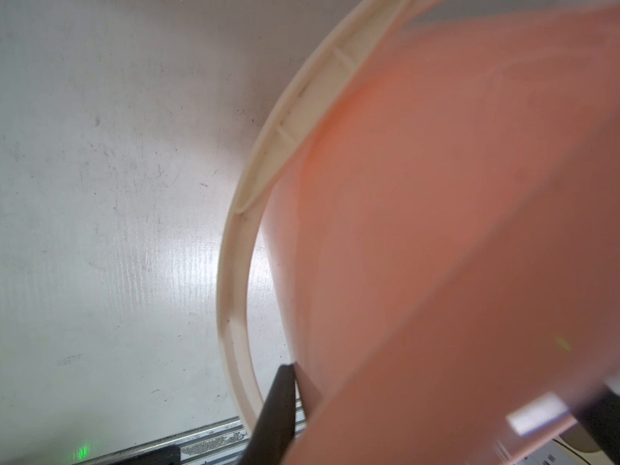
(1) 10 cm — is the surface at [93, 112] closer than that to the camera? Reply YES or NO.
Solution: NO
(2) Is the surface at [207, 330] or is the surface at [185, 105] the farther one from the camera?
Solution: surface at [207, 330]
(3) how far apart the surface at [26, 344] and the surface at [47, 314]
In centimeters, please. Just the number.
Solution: 2.9
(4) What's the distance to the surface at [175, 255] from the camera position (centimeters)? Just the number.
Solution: 23.8
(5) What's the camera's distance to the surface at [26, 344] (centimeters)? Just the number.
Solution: 21.5
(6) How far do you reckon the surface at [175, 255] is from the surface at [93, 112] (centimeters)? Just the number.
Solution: 11.6
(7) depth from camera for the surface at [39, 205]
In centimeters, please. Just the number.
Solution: 18.7
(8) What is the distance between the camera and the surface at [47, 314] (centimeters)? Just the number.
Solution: 21.4
